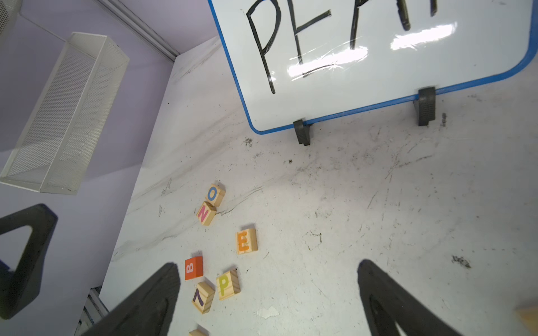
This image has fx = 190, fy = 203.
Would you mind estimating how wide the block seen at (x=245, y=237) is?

3.2 centimetres

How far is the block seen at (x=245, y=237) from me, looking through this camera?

28.4 centimetres

